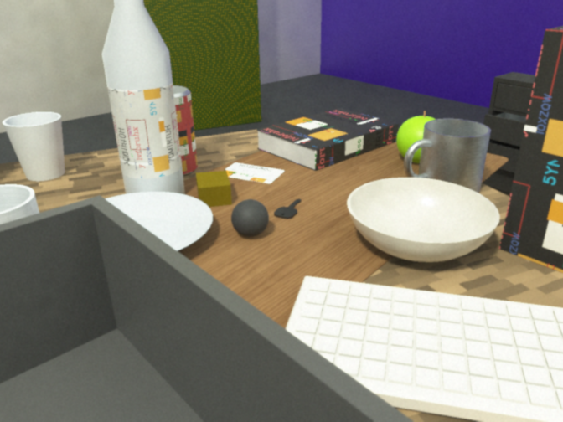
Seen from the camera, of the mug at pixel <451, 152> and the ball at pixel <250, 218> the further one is the mug.
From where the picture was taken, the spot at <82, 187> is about seventy centimetres away.
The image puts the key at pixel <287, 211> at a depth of sixty-two centimetres.
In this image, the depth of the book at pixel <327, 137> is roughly seventy-eight centimetres.
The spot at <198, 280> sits twenty-eight centimetres from the camera.
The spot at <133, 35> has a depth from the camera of fifty-six centimetres.
